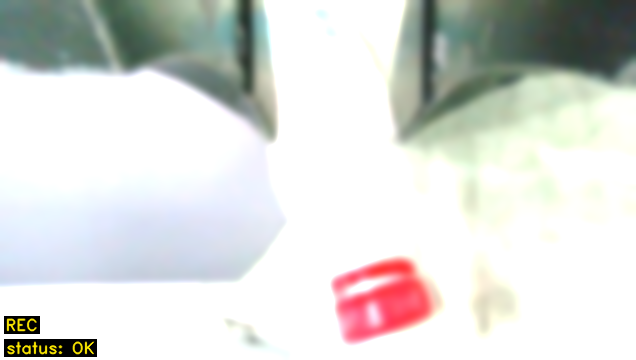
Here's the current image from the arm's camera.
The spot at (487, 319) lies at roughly 106 millimetres from the camera.
